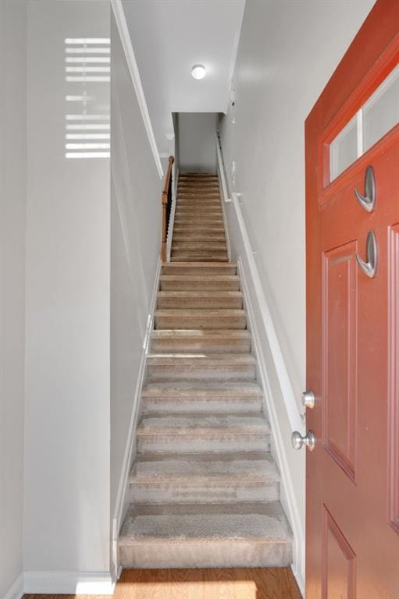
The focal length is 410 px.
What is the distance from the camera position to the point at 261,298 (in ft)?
8.48

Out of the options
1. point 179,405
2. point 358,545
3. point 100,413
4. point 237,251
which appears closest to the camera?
point 358,545

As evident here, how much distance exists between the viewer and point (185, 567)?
1906 mm

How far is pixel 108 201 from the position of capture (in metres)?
1.81

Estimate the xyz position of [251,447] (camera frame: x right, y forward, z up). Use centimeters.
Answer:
(31, 244, -88)

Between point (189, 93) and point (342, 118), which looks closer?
point (342, 118)

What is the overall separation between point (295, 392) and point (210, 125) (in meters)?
7.28

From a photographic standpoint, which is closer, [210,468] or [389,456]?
[389,456]

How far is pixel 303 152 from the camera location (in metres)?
1.75

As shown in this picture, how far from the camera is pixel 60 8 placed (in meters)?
1.78

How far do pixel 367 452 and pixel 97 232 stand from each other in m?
1.38

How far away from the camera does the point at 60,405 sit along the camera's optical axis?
1.79 m

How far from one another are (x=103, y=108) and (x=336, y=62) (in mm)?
987

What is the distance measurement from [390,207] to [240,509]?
6.09 feet

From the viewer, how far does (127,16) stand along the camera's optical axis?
3.42 metres

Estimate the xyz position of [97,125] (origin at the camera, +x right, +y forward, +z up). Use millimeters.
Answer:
(-445, 1792, 765)

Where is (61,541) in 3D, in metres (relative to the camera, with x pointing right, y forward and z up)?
(-0.60, 1.76, -1.04)

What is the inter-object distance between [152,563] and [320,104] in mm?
2011

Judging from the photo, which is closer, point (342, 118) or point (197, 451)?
point (342, 118)

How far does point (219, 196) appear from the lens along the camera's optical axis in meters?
6.94

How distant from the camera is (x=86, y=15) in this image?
179 centimetres

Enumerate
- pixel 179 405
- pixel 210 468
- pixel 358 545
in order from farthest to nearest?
pixel 179 405 → pixel 210 468 → pixel 358 545

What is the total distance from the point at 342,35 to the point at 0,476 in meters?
1.95
